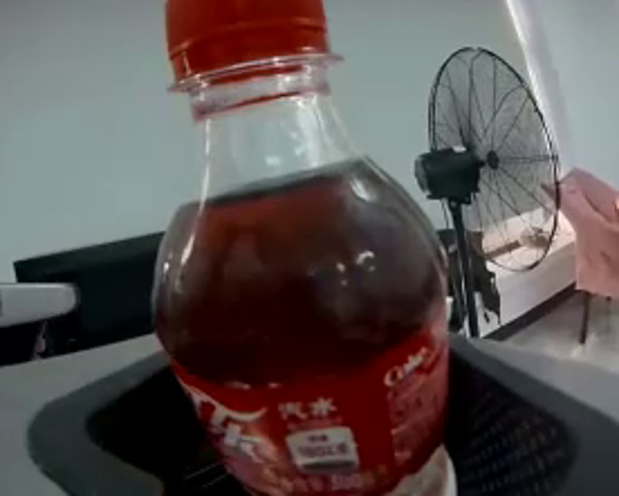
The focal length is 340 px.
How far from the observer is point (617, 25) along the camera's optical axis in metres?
1.76

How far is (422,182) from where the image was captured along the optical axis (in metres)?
1.10

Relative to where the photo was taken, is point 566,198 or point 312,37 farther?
point 566,198

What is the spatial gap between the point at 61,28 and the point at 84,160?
2.257ft

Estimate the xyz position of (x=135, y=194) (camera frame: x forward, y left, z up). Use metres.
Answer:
(1.452, 0.793, 0.219)

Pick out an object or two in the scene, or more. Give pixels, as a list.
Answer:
- cola bottle (299, 344)

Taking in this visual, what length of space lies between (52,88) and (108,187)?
560 mm

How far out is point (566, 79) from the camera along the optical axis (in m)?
1.82

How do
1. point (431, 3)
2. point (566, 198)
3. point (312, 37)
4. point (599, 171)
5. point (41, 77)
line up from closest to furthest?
point (312, 37), point (41, 77), point (566, 198), point (431, 3), point (599, 171)

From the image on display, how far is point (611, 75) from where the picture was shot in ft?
6.40

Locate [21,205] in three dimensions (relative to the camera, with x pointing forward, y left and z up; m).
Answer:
(1.325, 1.337, 0.131)

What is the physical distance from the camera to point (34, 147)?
4.267 feet

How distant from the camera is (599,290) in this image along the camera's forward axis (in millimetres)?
1365

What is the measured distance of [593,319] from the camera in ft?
5.35

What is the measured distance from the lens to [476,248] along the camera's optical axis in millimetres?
1672

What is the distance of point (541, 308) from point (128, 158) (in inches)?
95.44

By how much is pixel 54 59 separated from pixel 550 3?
3.25 metres

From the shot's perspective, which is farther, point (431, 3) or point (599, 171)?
point (599, 171)
